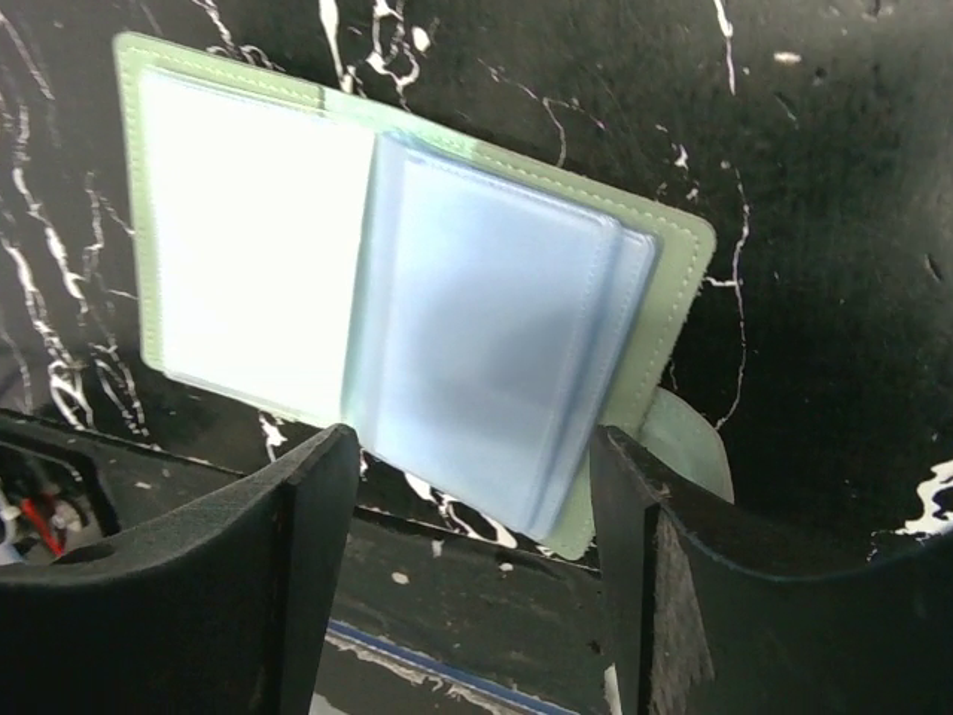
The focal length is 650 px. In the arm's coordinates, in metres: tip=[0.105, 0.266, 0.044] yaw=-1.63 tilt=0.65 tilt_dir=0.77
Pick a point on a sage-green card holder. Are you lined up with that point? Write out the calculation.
Sage-green card holder: pixel (407, 286)
Spot straight below the gripper: (511, 402)
Offset right in the picture ~ -0.031 m
Offset up in the picture ~ 0.025 m
Picture right, in the arm's axes = (cos(yaw), sin(yaw)) = (cos(-1.63), sin(-1.63)) = (-0.059, -0.998)
Picture up, in the arm's axes = (-sin(yaw), cos(yaw)) = (0.998, -0.059)
Move = offset right * picture right + offset up * picture up = -0.031 * (-0.059, -0.998) + 0.025 * (0.998, -0.059) = (0.027, 0.029) m
New position = tip + move = (0.105, 0.266) + (0.027, 0.029) = (0.132, 0.295) m
Distance to move = sqrt(0.027**2 + 0.029**2) = 0.040 m
Lined up (within 0.02 m)? 0.040 >= 0.02, so no
